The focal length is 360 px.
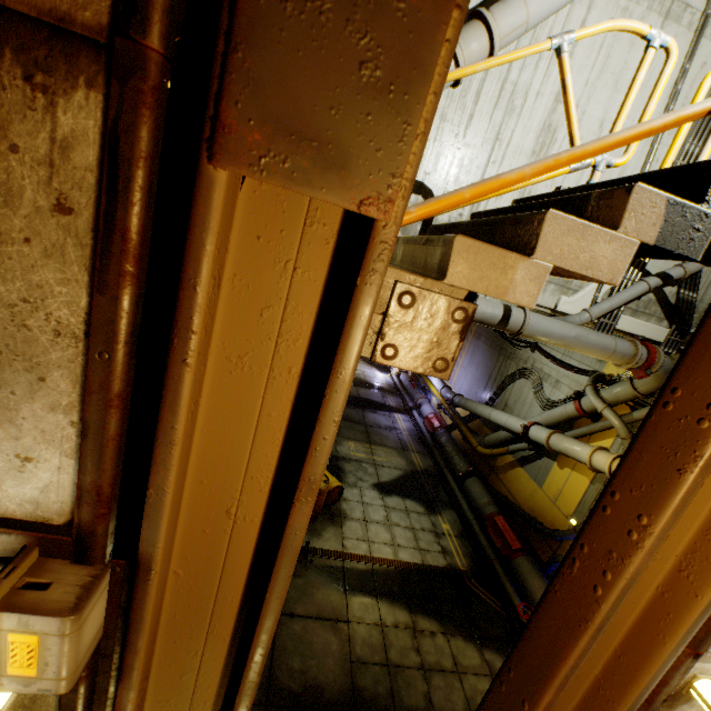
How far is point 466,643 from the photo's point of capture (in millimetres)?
7766

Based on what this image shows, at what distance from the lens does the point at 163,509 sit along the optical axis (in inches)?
42.9

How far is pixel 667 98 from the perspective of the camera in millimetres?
6207

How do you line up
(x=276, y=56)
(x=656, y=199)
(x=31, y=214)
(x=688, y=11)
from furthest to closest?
(x=688, y=11) > (x=656, y=199) > (x=31, y=214) > (x=276, y=56)

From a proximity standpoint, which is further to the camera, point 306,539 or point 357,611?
point 306,539

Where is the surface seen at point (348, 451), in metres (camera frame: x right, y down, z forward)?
(-0.28, 3.70, 13.70)

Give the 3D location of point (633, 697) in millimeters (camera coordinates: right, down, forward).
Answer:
(1272, 1562, 1625)

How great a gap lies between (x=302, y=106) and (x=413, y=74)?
255mm

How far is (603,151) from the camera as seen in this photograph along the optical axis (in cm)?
177

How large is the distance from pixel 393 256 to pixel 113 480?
2.62 metres

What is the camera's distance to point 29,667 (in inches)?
40.9

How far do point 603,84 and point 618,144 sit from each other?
6288mm

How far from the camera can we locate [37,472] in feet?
3.60

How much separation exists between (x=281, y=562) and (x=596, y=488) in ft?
35.5

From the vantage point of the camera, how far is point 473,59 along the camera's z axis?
475 cm

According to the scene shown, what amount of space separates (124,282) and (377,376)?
22620 millimetres

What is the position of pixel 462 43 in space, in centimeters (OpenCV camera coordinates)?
(139, -405, 462)

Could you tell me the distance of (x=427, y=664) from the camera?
711 centimetres

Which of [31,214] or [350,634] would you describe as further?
[350,634]

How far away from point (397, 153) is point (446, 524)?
1232cm

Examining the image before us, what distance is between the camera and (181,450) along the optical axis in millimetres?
1073

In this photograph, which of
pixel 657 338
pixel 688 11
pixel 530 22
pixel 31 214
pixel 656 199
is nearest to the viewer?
pixel 31 214
